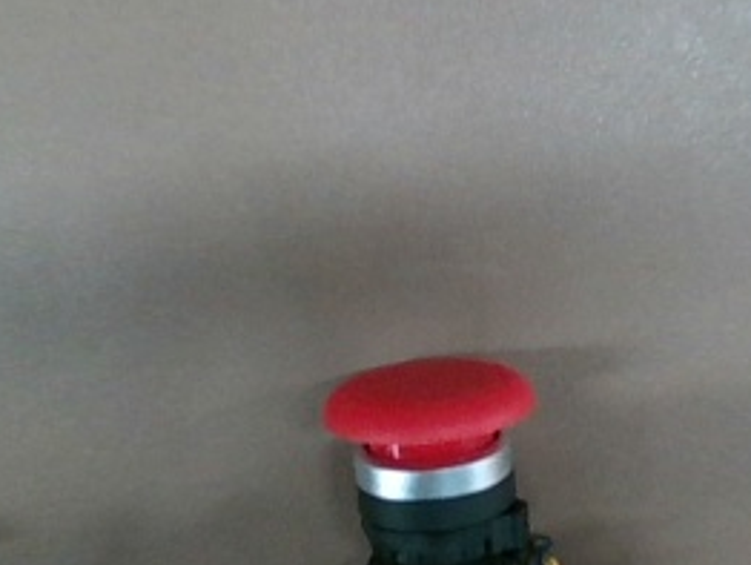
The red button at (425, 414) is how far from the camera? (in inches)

7.7

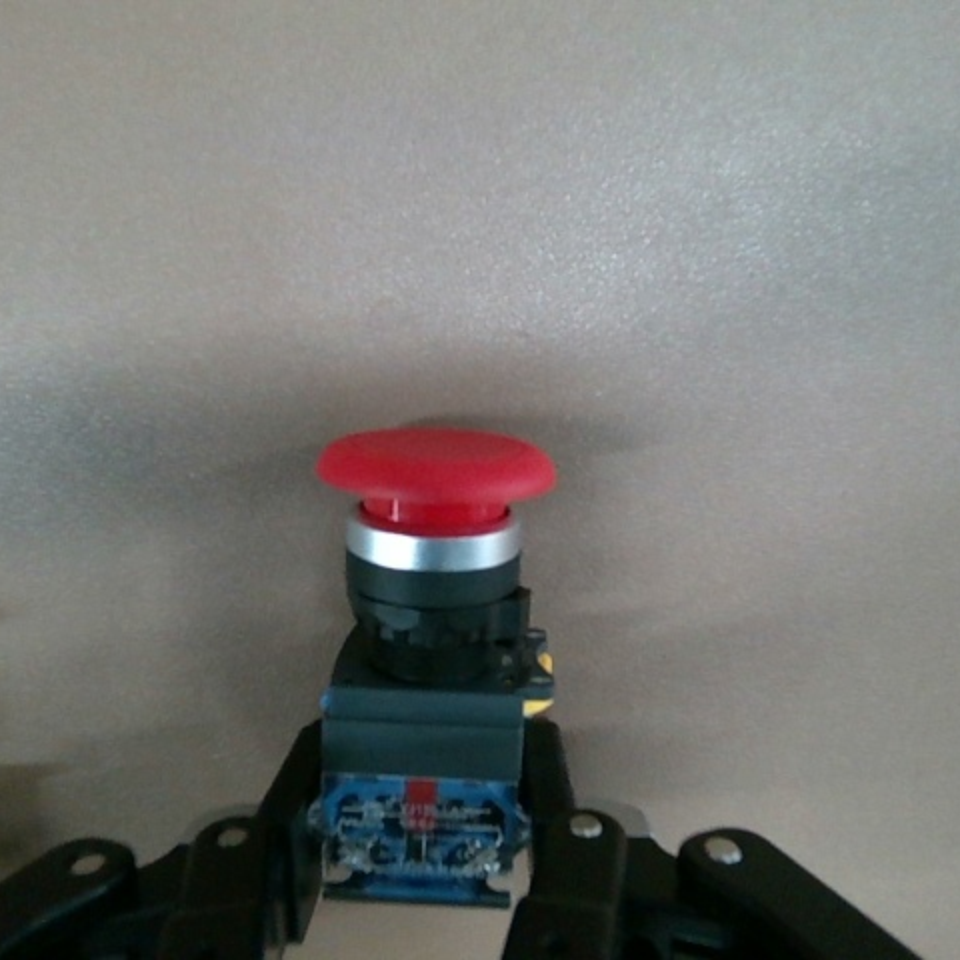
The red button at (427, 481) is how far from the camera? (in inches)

4.8

